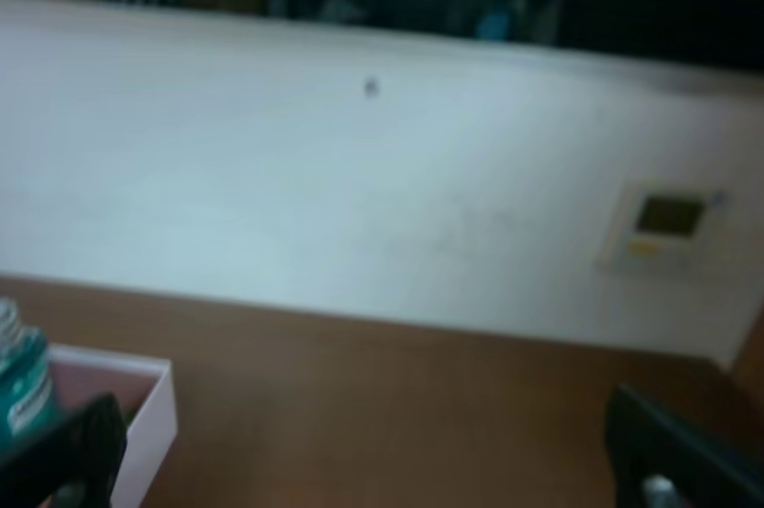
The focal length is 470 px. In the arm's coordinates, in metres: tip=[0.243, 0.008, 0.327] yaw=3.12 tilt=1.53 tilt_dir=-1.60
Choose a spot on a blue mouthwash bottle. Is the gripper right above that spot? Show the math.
Blue mouthwash bottle: at (12, 402)
Spot straight below the gripper: below the picture
Gap right in the picture ~ -0.251 m
Gap up in the picture ~ 0.208 m
Picture right, in the arm's axes = (cos(yaw), sin(yaw)) = (cos(3.12), sin(3.12)) = (-1.000, 0.022)
Picture up, in the arm's axes = (-sin(yaw), cos(yaw)) = (-0.022, -1.000)
Move = gap right * picture right + gap up * picture up = -0.251 * (-1.000, 0.022) + 0.208 * (-0.022, -1.000) = (0.246, -0.214) m
New position = tip + move = (0.243, 0.008) + (0.246, -0.214) = (0.489, -0.206) m
Distance to move = sqrt(0.246**2 + (-0.214)**2) = 0.326 m
Lined up (within 0.02 m)? 0.326 >= 0.02, so no
